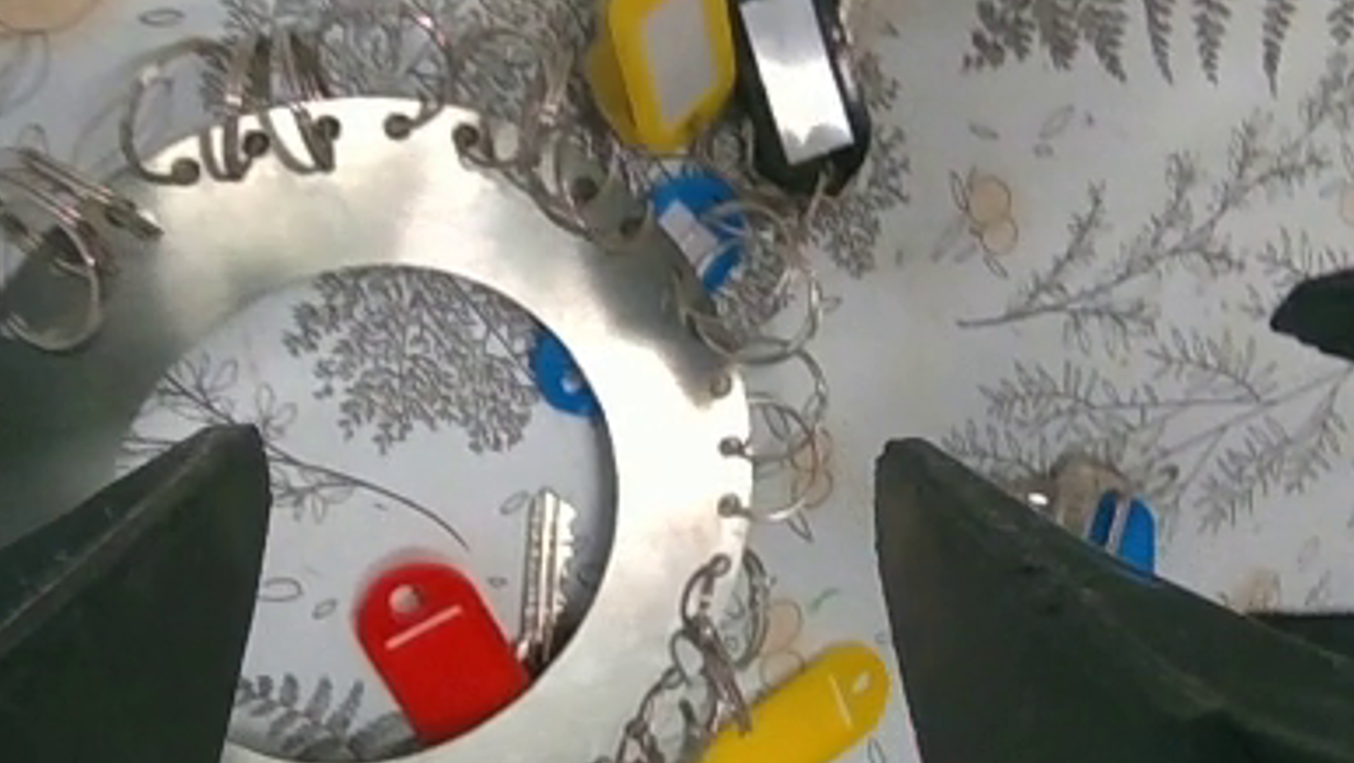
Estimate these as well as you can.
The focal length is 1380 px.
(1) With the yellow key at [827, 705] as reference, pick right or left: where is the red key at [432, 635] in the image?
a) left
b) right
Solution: a) left
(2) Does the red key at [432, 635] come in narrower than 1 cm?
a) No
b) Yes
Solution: a) No
